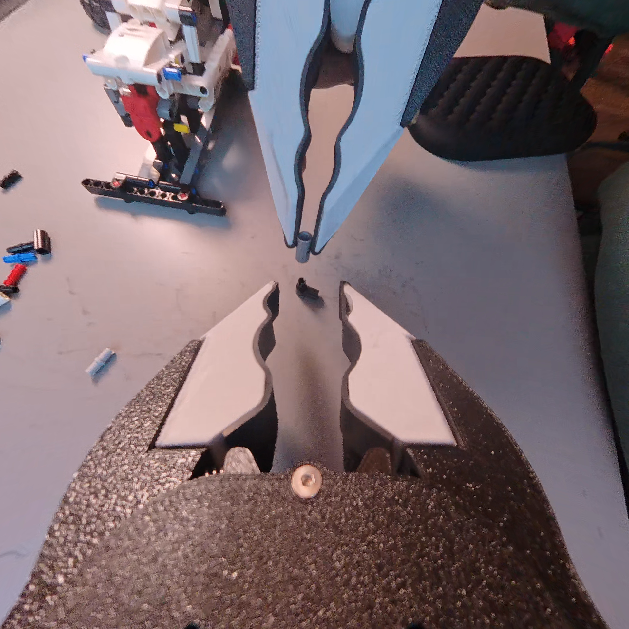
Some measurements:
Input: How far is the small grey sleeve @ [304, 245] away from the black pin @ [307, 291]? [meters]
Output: They're about 0.047 meters apart.
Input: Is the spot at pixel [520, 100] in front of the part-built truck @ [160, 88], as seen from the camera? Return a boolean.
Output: false
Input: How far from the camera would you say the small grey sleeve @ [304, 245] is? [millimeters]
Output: Roughly 134 millimeters.
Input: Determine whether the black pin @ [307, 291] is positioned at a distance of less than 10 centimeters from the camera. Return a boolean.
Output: false
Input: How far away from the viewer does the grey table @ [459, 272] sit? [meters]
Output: Looks like 0.197 meters.
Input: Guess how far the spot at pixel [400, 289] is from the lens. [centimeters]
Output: About 18.9 centimeters.
